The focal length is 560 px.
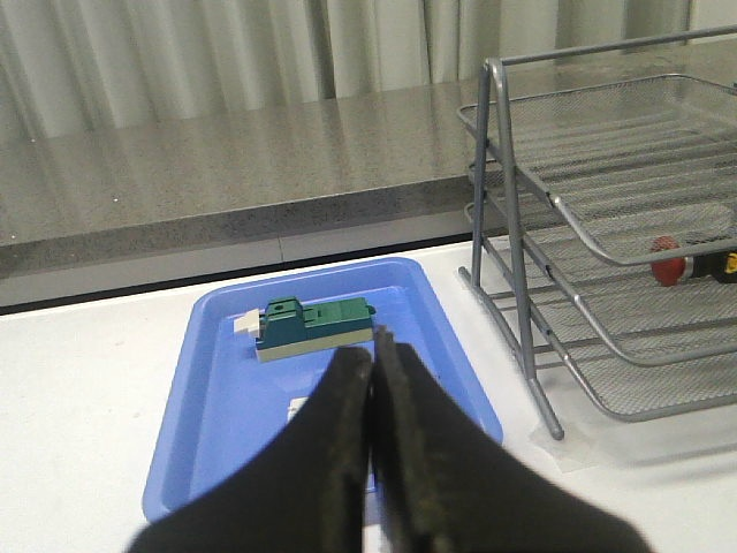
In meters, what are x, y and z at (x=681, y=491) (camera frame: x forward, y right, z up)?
(0.389, 0.213, -0.165)

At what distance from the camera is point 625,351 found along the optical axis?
14.26 inches

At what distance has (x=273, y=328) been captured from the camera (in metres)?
0.558

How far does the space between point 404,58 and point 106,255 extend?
77.0cm

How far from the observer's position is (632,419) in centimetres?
39.5

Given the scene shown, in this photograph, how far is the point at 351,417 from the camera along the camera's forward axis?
0.089m

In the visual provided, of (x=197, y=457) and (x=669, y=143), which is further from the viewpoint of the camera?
(x=669, y=143)

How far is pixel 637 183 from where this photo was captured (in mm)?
505

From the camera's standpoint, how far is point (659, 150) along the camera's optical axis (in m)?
0.547

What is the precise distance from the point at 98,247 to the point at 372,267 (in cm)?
34.7

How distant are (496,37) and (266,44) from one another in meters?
0.505

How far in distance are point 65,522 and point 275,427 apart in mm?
169

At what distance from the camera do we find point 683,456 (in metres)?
0.415

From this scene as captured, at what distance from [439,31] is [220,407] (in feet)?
3.164

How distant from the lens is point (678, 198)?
476 millimetres

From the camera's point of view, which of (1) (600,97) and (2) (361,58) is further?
(2) (361,58)

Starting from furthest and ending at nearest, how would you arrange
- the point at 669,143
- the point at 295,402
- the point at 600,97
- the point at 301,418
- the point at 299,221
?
the point at 299,221, the point at 600,97, the point at 669,143, the point at 295,402, the point at 301,418

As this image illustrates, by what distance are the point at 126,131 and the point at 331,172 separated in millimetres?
631

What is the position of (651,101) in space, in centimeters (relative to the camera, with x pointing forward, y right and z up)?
(64.7, 32.0, 16.9)

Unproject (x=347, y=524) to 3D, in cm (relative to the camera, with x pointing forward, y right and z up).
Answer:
(6.9, -0.3, -3.3)

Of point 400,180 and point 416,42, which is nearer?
point 400,180

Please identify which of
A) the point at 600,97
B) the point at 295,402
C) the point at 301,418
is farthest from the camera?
the point at 600,97

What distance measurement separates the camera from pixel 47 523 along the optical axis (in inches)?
17.04
